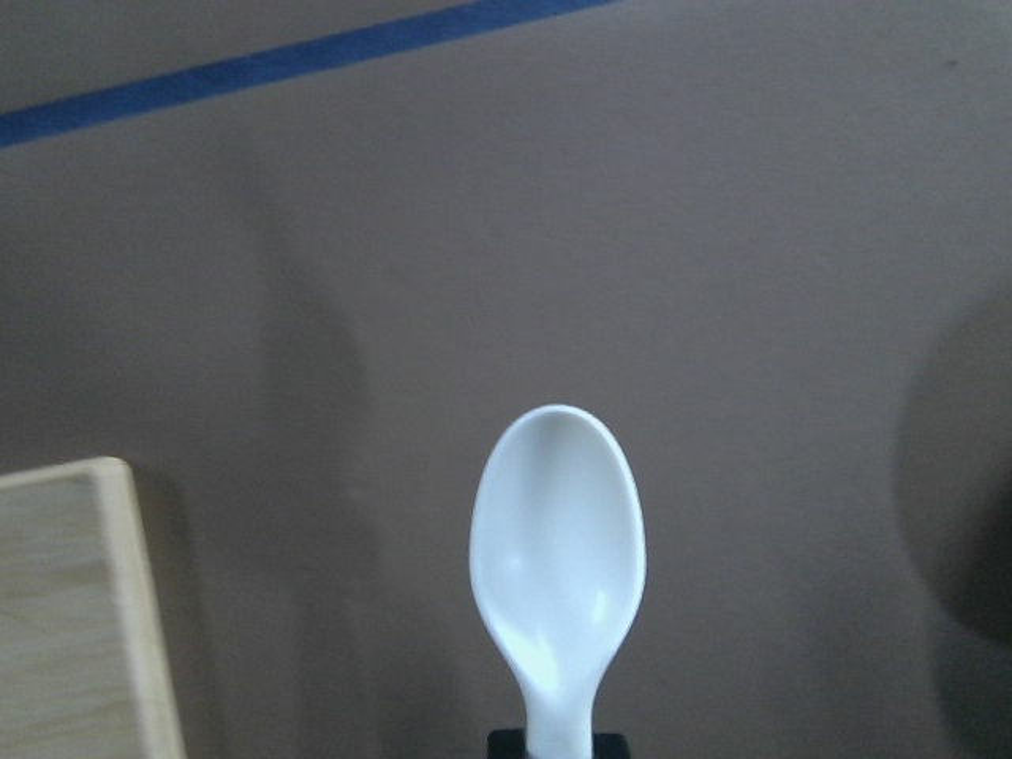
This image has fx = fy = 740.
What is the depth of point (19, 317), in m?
0.217
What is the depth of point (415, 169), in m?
0.227
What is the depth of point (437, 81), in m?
0.226
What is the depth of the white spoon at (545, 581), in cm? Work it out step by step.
Actual size ≈ 3.6 cm
Edges: (472, 581), (642, 581)
Size in pixels = 642 - 472 = 170 px
Distance from the camera = focal length · actual size / size in pixels = 740 · 3.6 / 170 = 15.7 cm
